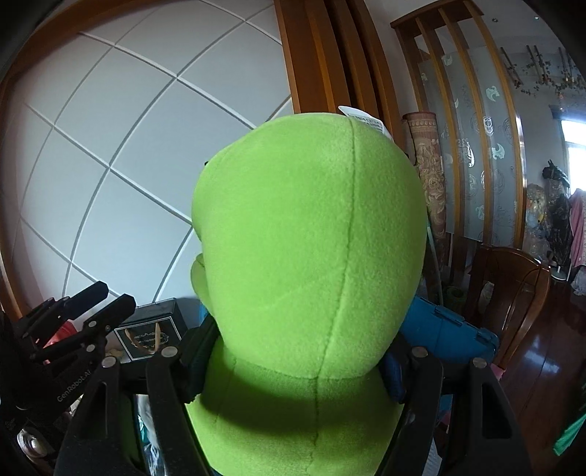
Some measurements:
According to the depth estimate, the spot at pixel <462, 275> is 122 cm from the camera.
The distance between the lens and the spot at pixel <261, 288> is 7 cm.
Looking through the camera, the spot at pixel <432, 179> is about 97 cm away.
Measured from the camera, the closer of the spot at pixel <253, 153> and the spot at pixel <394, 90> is the spot at pixel <253, 153>.
